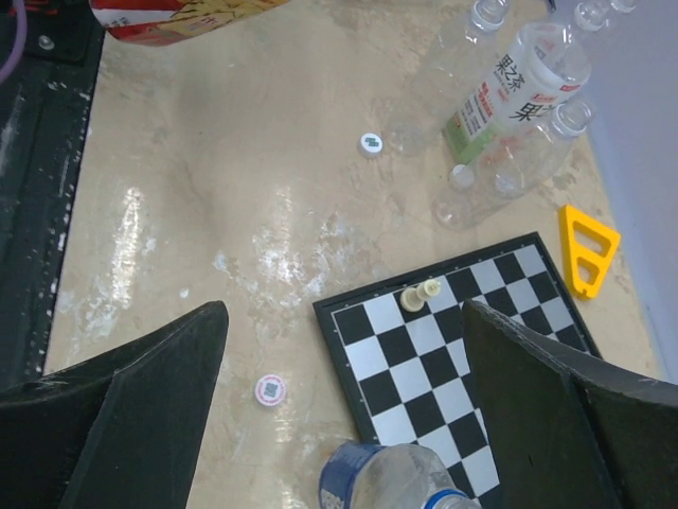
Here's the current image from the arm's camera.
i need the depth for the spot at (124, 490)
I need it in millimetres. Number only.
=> 81
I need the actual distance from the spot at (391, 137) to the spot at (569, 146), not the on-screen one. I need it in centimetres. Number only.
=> 22.4
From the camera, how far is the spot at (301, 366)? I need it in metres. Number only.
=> 0.412
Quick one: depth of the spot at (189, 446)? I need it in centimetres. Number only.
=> 11.3
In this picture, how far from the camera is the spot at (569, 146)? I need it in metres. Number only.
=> 0.375
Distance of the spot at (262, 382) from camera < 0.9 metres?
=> yep
